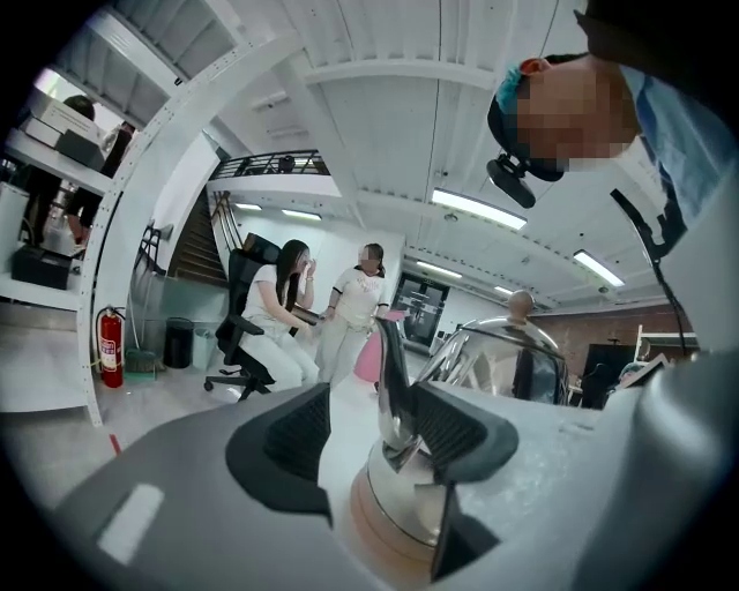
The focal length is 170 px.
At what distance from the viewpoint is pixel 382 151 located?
5.873 feet

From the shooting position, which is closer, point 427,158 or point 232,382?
point 232,382

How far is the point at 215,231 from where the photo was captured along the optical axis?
3.25 m

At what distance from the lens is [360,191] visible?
107.11 inches

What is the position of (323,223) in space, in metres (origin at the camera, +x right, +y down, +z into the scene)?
(-1.165, -1.821, 3.979)

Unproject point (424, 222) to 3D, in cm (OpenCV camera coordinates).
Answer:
(98.1, -141.9, 303.6)

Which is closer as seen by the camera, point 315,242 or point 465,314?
point 315,242

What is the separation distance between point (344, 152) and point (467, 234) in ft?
8.03

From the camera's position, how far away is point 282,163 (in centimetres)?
351.2

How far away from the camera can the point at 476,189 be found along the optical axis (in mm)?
1816

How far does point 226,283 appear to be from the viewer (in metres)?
2.96

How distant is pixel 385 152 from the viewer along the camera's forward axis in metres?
1.80

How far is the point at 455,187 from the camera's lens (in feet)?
6.37

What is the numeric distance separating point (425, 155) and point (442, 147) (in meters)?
0.24

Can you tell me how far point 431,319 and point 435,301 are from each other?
524 millimetres

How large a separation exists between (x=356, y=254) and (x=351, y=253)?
0.362 ft
